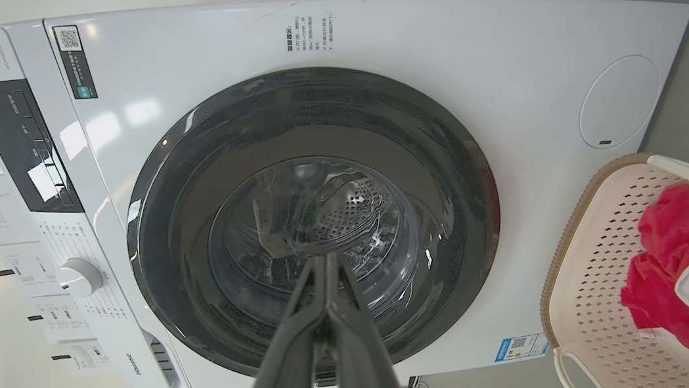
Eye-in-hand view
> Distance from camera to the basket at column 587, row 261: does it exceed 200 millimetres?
Yes.
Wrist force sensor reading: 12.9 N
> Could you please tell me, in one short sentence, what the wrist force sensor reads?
The wrist force sensor reads 12.9 N.
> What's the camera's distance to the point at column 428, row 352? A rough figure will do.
About 595 millimetres.
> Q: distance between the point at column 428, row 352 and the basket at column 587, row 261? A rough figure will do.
About 306 millimetres.
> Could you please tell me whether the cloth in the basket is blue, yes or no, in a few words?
No, it is red.
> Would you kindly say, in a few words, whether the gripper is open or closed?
It looks closed.
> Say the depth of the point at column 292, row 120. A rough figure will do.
About 370 millimetres.
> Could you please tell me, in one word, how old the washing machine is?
Unknown
